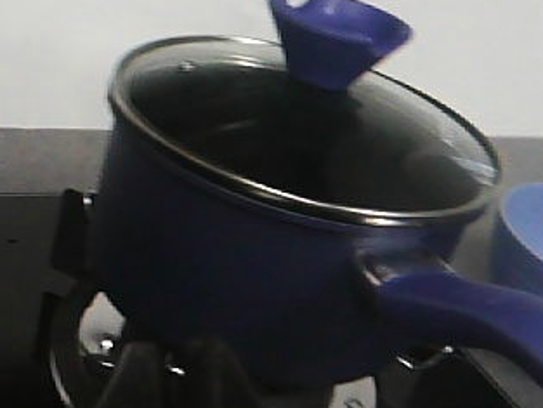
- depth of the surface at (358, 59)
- 13.0 in
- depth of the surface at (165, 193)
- 12.5 in
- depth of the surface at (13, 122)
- 23.6 in
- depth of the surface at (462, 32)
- 29.1 in
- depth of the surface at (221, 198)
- 11.9 in
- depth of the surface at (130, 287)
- 13.7 in
